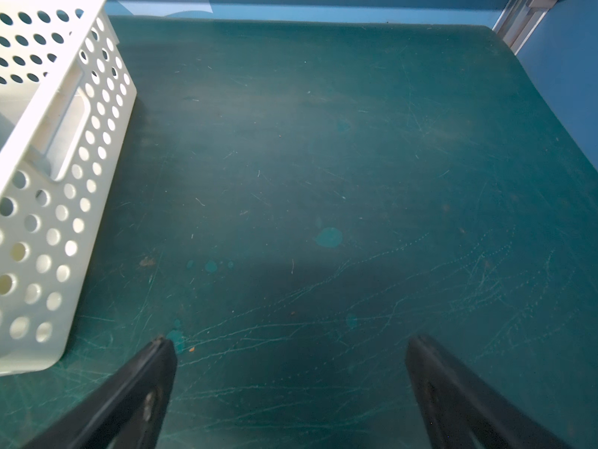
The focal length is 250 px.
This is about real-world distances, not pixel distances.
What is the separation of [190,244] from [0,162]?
102 millimetres

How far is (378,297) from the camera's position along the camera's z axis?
0.177 meters

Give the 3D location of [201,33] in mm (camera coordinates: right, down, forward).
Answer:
(-131, -239, 321)

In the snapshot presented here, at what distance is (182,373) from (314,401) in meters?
0.078

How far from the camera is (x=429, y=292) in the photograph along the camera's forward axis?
182mm

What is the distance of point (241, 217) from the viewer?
0.642ft

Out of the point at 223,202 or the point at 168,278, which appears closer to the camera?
the point at 168,278

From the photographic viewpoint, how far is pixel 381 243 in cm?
19.6

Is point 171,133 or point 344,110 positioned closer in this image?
point 171,133

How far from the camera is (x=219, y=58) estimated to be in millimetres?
295

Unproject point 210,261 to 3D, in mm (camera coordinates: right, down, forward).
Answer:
(-64, 25, 178)

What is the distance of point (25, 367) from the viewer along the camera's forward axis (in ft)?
0.412

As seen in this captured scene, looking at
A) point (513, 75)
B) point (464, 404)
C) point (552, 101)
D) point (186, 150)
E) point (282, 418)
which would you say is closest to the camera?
point (464, 404)

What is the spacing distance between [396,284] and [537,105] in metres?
0.281

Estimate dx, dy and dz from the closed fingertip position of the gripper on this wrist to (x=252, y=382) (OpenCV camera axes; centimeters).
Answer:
(-2.3, 3.8, 5.1)

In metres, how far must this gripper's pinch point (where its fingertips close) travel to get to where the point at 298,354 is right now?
0.066

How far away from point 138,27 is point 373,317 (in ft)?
1.426

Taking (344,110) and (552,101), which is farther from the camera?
(552,101)

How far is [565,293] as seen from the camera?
0.622 feet

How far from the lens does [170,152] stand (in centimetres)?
22.1

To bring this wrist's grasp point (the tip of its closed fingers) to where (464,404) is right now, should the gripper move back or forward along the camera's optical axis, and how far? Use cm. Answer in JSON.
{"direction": "back", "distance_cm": 2.3}

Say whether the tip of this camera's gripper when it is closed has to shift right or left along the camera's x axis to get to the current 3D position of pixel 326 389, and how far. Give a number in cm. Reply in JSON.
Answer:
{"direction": "right", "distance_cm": 2.0}

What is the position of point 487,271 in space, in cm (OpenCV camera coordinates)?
(13.7, 3.2, 19.3)

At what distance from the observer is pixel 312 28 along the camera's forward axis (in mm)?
342

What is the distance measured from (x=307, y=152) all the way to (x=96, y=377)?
0.696 feet

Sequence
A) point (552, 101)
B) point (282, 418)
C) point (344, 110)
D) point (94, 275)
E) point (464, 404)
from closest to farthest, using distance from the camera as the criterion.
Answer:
point (464, 404) < point (282, 418) < point (94, 275) < point (344, 110) < point (552, 101)

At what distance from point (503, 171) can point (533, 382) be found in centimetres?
16.3
